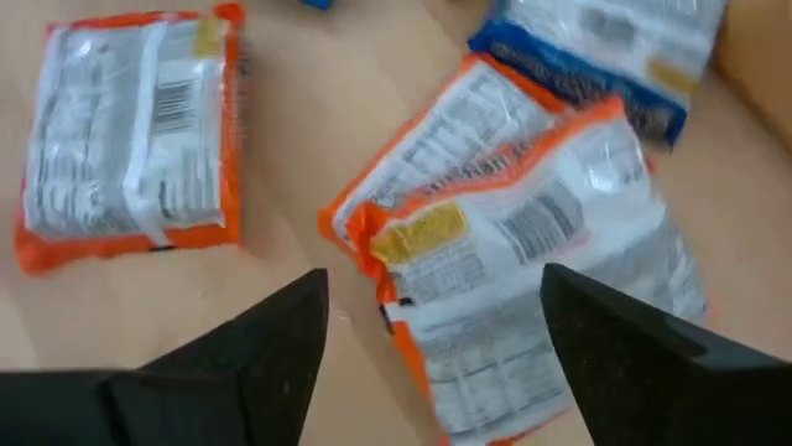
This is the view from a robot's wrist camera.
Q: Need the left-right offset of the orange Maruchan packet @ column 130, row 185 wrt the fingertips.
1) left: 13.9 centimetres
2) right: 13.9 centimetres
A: 1
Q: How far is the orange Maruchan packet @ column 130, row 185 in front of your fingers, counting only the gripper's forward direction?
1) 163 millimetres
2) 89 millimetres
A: 2
